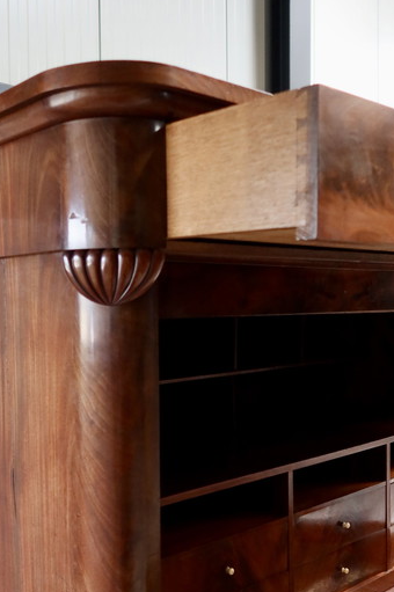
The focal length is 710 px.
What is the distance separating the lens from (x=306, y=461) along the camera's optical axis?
1120mm

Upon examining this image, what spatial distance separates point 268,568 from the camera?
3.48ft

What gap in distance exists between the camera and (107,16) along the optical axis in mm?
2540

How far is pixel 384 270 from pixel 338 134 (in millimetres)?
661

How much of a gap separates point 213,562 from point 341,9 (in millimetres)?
3311

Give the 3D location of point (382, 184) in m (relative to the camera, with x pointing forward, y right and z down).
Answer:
(0.70, 0.18, -0.11)

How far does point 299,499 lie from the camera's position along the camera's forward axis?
1.20 meters

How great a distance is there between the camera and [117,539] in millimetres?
771

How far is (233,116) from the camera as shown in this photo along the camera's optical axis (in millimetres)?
670

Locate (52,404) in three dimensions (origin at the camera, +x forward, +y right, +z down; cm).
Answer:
(82, -17, 13)

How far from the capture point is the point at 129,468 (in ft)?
2.55

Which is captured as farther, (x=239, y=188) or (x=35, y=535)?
(x=35, y=535)

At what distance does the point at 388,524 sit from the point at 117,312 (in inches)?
32.9

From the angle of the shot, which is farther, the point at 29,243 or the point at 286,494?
the point at 286,494

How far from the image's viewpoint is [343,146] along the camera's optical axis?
64cm

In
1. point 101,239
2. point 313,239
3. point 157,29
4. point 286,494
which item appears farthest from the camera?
point 157,29

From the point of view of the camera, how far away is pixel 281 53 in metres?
3.20

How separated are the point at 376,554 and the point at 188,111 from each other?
0.93 m

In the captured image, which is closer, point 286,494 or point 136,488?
point 136,488

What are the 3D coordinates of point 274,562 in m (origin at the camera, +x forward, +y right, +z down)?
(1.07, 0.12, 0.41)

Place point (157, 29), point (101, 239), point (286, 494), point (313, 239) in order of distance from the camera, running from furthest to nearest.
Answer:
1. point (157, 29)
2. point (286, 494)
3. point (101, 239)
4. point (313, 239)

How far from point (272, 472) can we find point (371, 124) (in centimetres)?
57

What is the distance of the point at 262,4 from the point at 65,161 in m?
2.72
